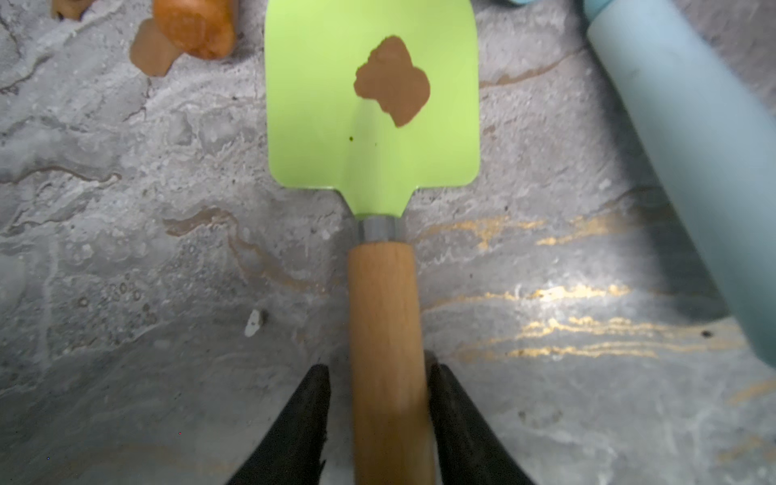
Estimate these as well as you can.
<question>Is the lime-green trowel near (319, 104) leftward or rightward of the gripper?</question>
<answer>Left.</answer>
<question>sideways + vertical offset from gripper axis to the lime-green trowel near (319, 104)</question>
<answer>Left by 0.9in and up by 3.2in.</answer>
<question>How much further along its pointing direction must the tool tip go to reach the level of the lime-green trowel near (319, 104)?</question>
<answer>~1.7in.</answer>
